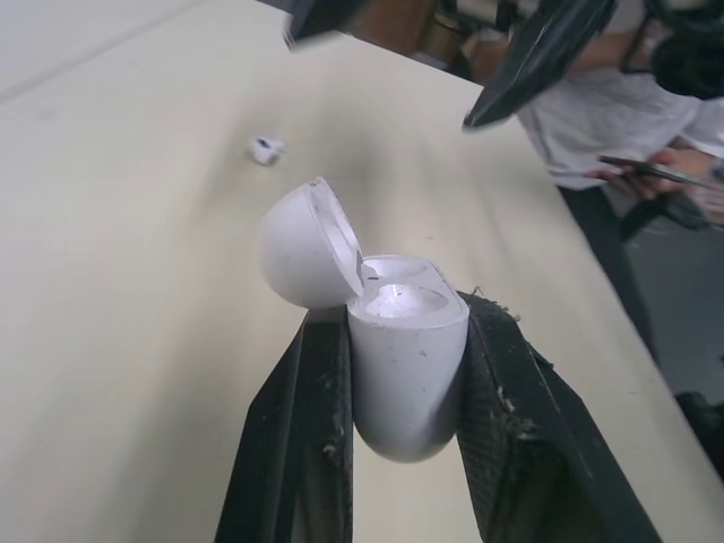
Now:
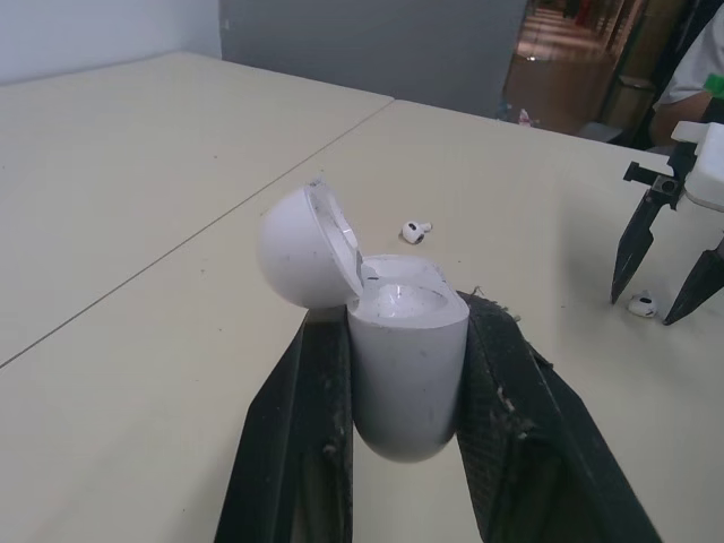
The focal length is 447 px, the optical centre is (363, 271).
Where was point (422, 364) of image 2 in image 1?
moved
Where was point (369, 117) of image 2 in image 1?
out of view
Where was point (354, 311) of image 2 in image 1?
moved
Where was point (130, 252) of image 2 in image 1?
out of view
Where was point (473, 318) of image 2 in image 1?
on the gripper
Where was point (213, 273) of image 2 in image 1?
out of view
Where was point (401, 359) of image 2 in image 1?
moved
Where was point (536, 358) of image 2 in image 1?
on the gripper
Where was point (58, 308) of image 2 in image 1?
out of view
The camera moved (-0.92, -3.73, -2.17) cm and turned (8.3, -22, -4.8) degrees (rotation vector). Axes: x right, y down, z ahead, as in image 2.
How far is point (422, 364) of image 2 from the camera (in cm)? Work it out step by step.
Match in image 1: it moved, so can't triangulate
Depth by eye ≈ 7.0 cm
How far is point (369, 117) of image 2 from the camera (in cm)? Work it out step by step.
Match in image 1: out of view, so can't triangulate
Depth by eye ≈ 59.3 cm
